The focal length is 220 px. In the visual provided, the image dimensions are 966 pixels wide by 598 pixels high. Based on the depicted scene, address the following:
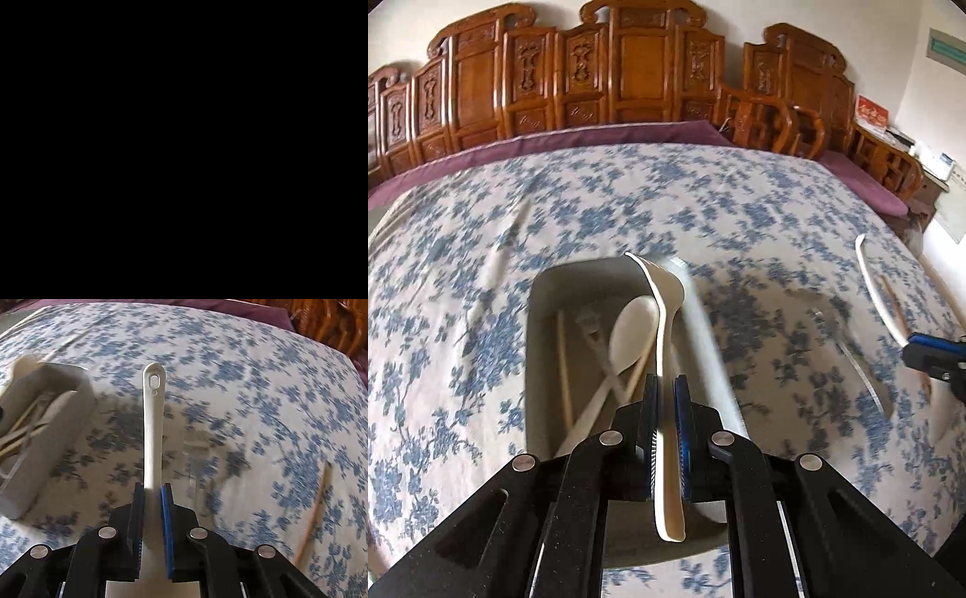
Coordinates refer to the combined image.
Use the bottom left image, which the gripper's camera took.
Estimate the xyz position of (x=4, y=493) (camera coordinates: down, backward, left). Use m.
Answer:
(0.046, -0.151, 0.165)

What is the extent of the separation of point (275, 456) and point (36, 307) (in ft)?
4.980

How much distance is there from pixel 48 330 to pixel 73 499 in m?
0.509

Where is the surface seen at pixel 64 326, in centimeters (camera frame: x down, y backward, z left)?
(-33.3, -46.1, 31.5)

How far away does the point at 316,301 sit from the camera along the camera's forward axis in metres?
0.560

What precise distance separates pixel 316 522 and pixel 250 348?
0.350 m

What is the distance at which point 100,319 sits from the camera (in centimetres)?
46.8

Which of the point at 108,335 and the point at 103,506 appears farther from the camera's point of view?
the point at 108,335

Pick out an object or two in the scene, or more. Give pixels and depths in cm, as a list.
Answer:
- white ladle-like spoon (154, 424): 12.5 cm
- wooden chopstick (314, 510): 22.0 cm
- tray (54, 439): 21.1 cm

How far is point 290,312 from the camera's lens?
892 millimetres

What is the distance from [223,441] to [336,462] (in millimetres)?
176

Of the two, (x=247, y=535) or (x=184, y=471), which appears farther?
(x=184, y=471)

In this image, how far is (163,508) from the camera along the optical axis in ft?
0.330

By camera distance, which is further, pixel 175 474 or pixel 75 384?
pixel 75 384

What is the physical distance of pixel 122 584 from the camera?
0.312 ft

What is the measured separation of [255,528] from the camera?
207mm

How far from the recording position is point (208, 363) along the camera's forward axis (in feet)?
1.189

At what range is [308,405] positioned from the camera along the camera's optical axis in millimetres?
321
